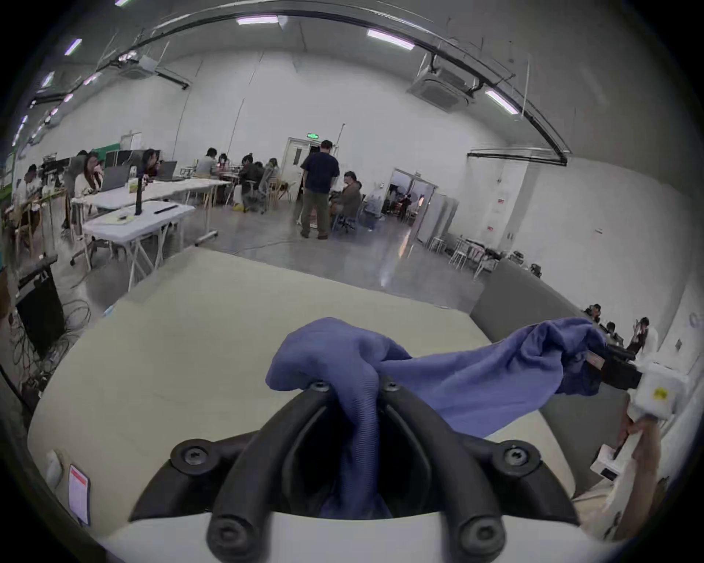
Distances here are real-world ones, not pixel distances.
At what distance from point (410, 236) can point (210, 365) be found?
729.2 centimetres

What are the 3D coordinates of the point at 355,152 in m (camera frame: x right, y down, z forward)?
(0.098, -4.108, 5.798)

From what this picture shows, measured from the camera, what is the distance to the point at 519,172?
533.1 cm

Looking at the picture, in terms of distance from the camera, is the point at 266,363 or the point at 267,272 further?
the point at 267,272

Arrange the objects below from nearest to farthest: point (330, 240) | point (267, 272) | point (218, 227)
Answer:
point (267, 272) < point (218, 227) < point (330, 240)

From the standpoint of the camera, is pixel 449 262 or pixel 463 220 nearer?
pixel 449 262

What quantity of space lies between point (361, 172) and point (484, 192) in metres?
4.916

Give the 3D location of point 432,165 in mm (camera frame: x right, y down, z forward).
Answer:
(2757, -4029, 6137)

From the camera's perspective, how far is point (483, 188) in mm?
6570

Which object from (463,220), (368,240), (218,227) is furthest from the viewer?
(463,220)

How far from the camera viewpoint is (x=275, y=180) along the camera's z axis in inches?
181.22

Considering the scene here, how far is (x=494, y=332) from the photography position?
44.77 inches

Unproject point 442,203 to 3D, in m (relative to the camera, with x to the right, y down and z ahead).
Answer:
(2.840, -2.489, 5.910)

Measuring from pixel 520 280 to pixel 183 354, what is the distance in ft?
5.480

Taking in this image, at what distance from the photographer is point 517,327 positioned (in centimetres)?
96.5

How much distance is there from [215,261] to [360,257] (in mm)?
2872

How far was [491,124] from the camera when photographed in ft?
16.515

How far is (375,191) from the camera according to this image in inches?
253.69

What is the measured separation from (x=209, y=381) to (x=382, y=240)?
5.206 m

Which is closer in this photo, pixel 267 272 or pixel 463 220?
pixel 267 272

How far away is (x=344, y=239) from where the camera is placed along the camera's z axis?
4296 mm

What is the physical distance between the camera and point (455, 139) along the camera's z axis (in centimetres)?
569.4

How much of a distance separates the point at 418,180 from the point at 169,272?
766.6cm
